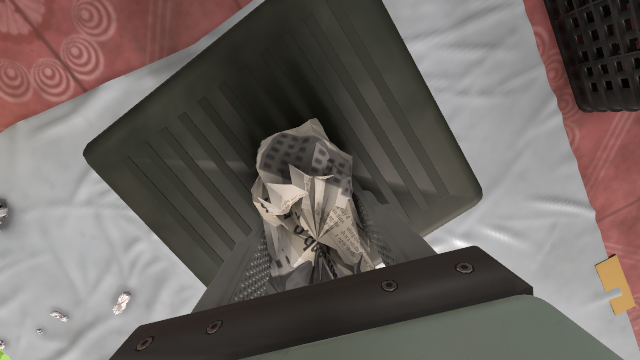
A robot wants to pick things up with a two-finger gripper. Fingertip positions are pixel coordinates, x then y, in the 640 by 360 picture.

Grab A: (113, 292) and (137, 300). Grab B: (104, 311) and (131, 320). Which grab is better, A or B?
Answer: A

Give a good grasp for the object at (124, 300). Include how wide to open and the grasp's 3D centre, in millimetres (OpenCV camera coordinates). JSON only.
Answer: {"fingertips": [[106, 294], [140, 305]], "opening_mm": 72, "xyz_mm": [-416, 254, 485]}

